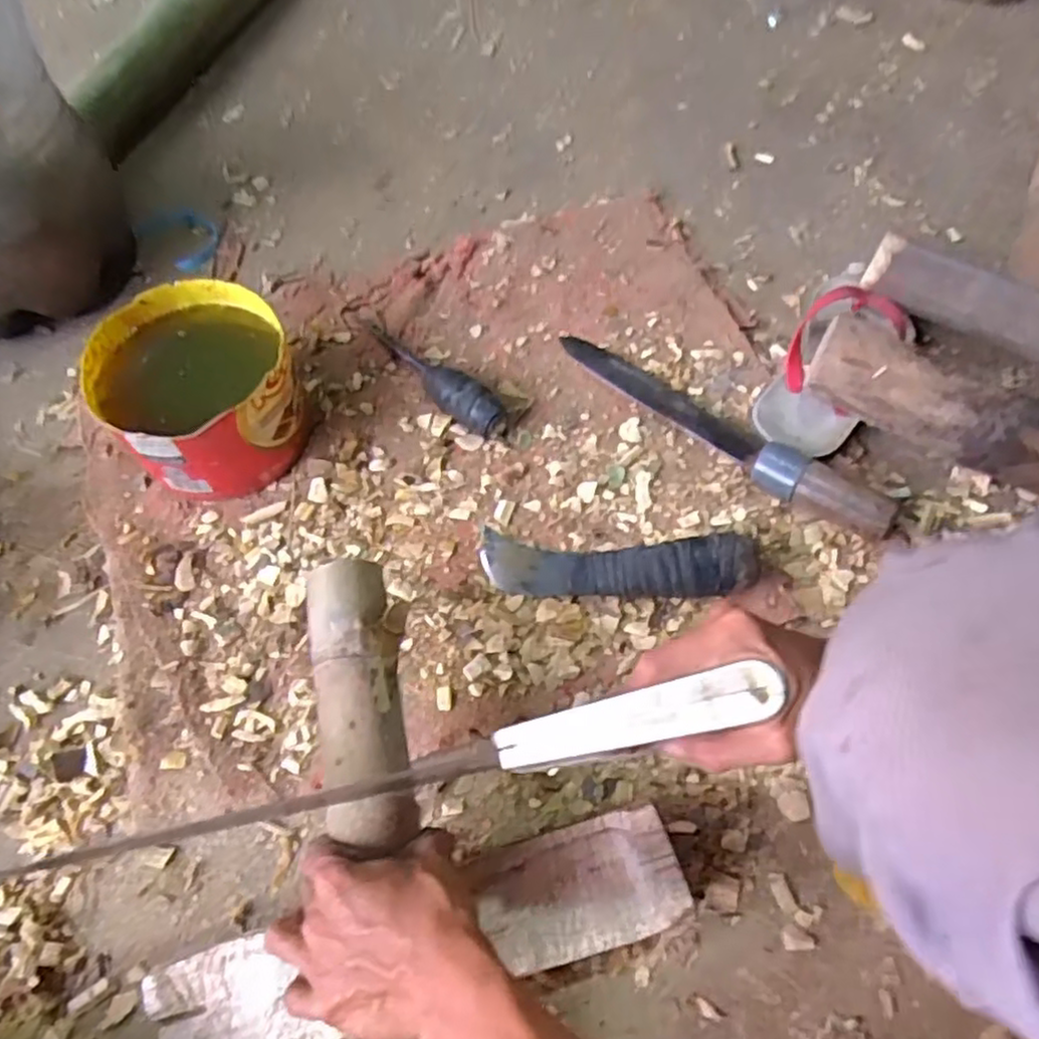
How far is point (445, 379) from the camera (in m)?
0.635
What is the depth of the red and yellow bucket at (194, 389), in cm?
59.9
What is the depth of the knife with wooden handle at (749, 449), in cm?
60.8
